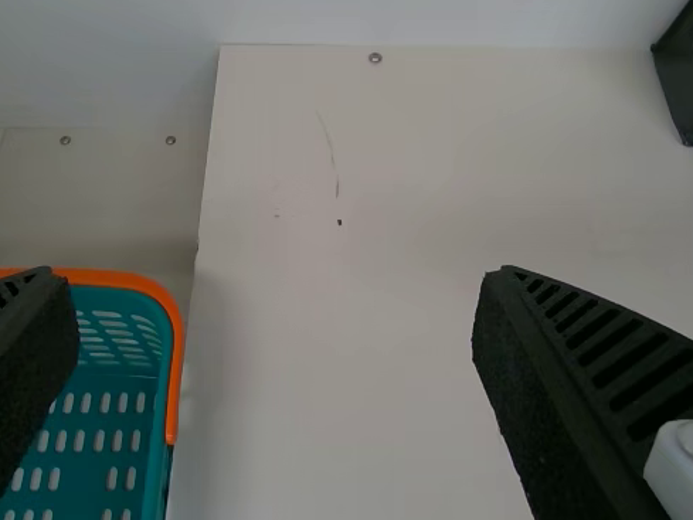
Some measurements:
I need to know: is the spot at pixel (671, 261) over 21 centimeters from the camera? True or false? True
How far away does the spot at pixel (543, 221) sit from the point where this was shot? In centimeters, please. ~51.8 centimeters
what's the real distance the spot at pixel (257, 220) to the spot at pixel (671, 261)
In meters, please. ~0.373 meters
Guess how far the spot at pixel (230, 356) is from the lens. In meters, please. ~0.446 meters
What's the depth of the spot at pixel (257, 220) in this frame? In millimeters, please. ~502 millimeters
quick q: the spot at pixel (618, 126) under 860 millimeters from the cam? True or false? True
